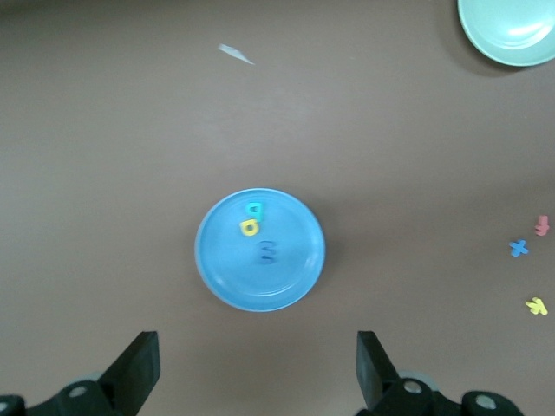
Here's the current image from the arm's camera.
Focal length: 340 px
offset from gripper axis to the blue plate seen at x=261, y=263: left 0.020 m; down 0.054 m
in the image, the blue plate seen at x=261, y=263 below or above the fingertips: above
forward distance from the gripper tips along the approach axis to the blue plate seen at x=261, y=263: 0.372 m
